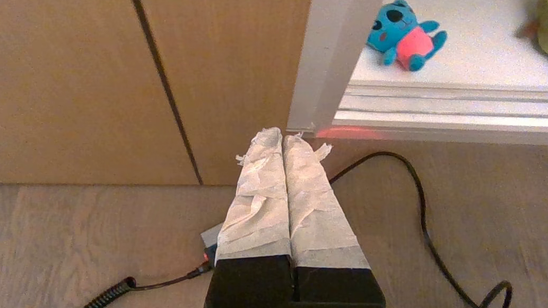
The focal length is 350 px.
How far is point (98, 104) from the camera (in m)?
0.460
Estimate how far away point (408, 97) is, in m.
0.769
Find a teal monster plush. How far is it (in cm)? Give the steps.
Position in the image: (399, 38)
Endpoints: (386, 65), (416, 19)
Size in pixels = √((416 - 386)² + (65 - 19)²) = 55 px
Physical size ≈ 11.8 cm
Distance = focal length · physical size / size in pixels = 350 · 11.8 / 55 = 75.1 cm
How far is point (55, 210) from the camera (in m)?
0.737
